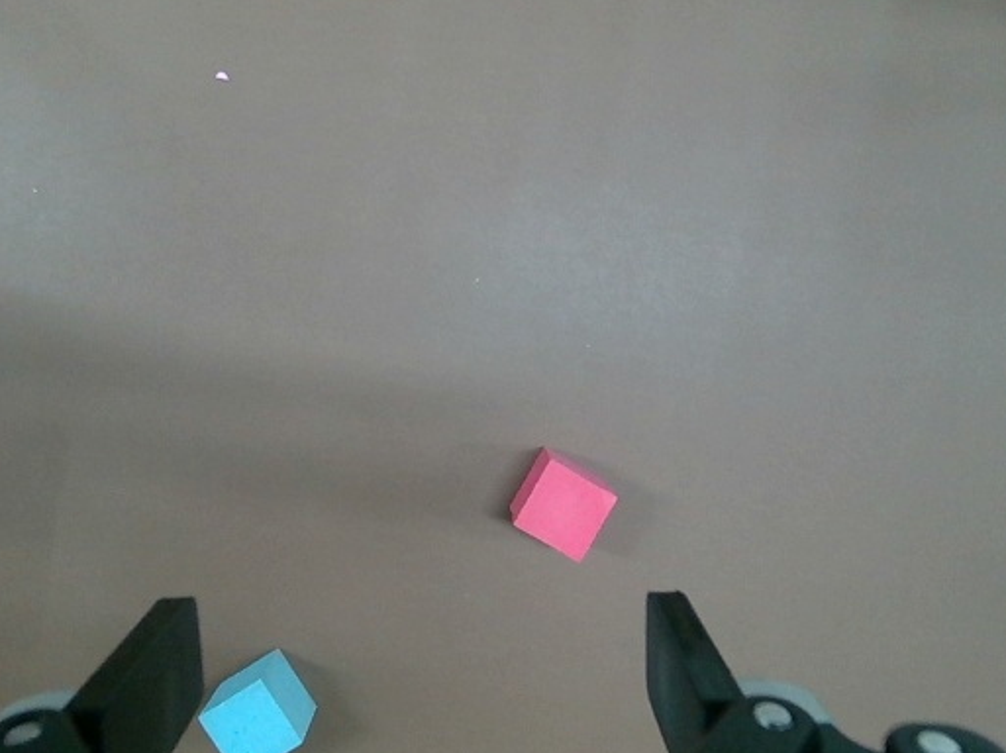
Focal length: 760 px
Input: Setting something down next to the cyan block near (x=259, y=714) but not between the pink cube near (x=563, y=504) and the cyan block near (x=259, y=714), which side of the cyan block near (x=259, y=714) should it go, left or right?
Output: left
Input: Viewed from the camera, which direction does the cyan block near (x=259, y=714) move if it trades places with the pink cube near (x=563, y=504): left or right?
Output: right
